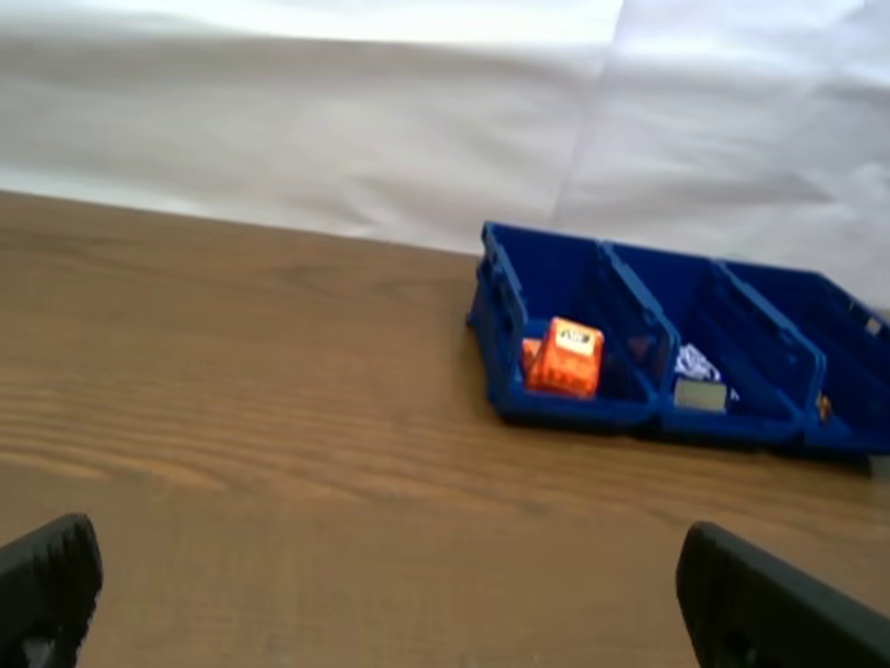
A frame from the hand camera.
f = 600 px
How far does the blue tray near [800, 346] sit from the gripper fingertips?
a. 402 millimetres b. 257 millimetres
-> a.
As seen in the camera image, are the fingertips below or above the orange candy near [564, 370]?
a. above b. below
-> b.
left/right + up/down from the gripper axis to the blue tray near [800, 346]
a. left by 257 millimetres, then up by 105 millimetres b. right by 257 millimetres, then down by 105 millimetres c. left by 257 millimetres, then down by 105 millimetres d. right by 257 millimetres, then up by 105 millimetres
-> b.
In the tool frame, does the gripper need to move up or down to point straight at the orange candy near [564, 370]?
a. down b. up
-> a.
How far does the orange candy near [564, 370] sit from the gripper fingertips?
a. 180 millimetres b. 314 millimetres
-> b.
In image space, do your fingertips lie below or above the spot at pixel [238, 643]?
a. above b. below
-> a.
